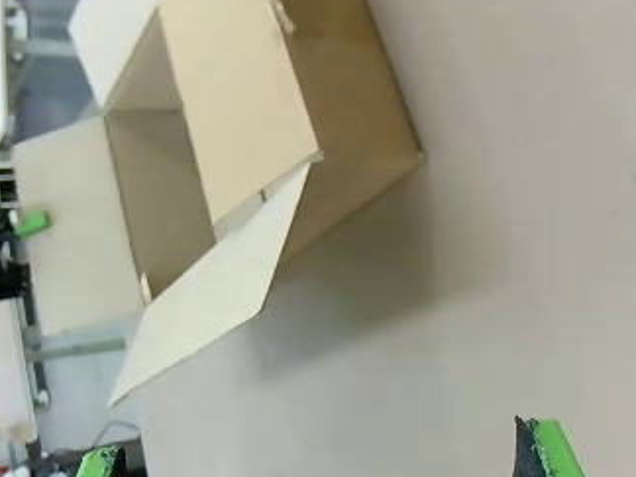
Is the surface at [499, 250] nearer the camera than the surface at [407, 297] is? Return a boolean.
True
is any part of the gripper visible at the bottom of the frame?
Yes, green-tipped fingers show at the bottom edge.
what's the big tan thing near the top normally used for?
It's a box, normally used for storing or shipping items.
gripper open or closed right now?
It's open, with the two fingers spread wide apart.
